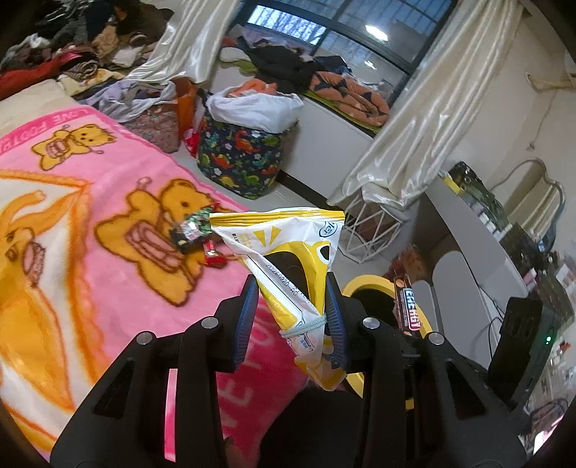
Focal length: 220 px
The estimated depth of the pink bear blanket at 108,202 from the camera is 239 millimeters.
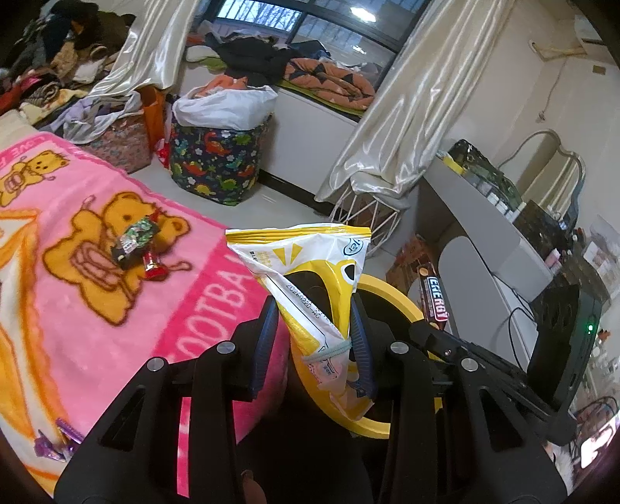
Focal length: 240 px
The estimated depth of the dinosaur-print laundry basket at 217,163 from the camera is 1007 millimeters.
